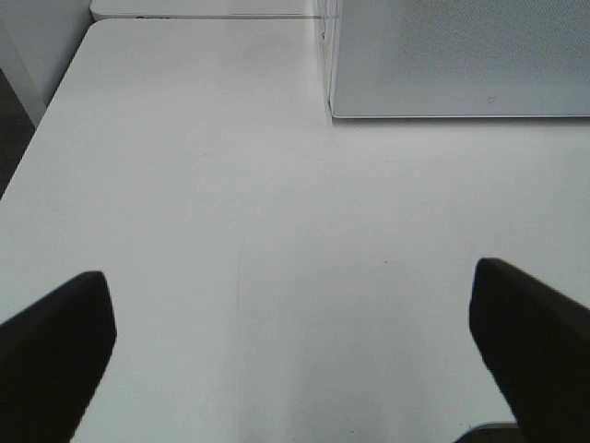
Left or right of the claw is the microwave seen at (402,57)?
I'm going with right.
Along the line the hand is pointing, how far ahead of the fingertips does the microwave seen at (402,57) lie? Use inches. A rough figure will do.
15 inches forward.
